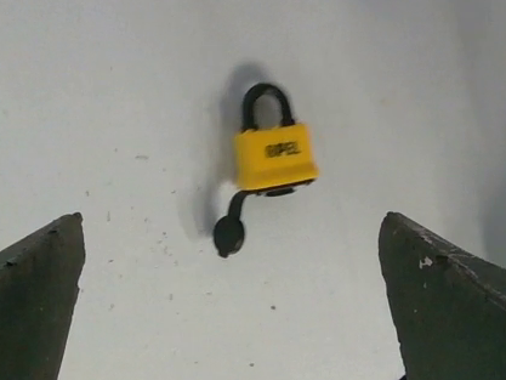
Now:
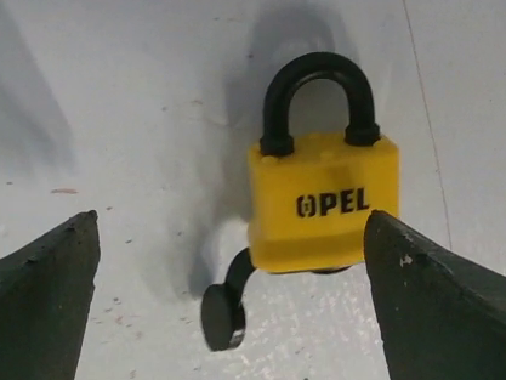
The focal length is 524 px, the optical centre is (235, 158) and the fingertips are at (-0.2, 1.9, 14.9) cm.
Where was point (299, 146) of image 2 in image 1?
[260, 127]
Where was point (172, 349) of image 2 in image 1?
[197, 271]
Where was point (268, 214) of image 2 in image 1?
[251, 158]
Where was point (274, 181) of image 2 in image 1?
[252, 139]
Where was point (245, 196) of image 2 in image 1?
[233, 163]
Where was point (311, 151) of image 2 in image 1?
[267, 127]
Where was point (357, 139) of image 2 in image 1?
[286, 123]
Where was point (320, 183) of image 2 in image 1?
[275, 139]
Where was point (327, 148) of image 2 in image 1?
[274, 126]
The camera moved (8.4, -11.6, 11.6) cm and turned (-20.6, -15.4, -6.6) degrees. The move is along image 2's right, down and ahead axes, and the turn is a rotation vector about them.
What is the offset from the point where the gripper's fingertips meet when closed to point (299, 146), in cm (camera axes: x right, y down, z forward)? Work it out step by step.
In image 1: (260, 127)
Lens distortion: small
Corrected for the turn = (260, 127) rotated by (20.6, 15.4, 6.6) degrees = (434, -71)
Shift in y = -71 − 146 = -217 px
Pixels from centre = -71 − 158 = -229 px
Depth = (focal length × move down − pixels from centre × move ahead) / shift = (524 × (-11.6) − (-229) × 11.6) / (-217) = (-6078.4 − (-2656.4)) / (-217) = -3422 / (-217) = 15.8 cm
Right of the camera = (x − centre x) × depth / focal length = (299 − 235) × 15.8 / 524 = 1.9 cm
Down from the camera = (y − centre y) × depth / focal length = (146 − 158) × 15.8 / 524 = -0.4 cm
Offset = (right, down, depth) − fingertips = (1.9, -0.4, 15.8) − (-0.2, 1.9, 14.9) = (2.1, -2.3, 0.9) cm
Between the fingers? no
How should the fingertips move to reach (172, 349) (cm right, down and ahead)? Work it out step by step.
In image 1: (197, 271)
Lens distortion: small
Corrected for the turn = (197, 271) rotated by (20.6, 15.4, 6.6) degrees = (338, 83)
Shift in y = 83 − 349 = -266 px
Pixels from centre = 83 − 158 = -75 px
Depth = (focal length × move down − pixels from centre × move ahead) / shift = (524 × (-11.6) − (-75) × 11.6) / (-266) = (-6078.4 − (-870)) / (-266) = -5208.4 / (-266) = 19.6 cm
Right of the camera = (x − centre x) × depth / focal length = (172 − 235) × 19.6 / 524 = -2.4 cm
Down from the camera = (y − centre y) × depth / focal length = (349 − 158) × 19.6 / 524 = 7.1 cm
Offset = (right, down, depth) − fingertips = (-2.4, 7.1, 19.6) − (-0.2, 1.9, 14.9) = (-2.2, 5.2, 4.7) cm
Between the fingers? no
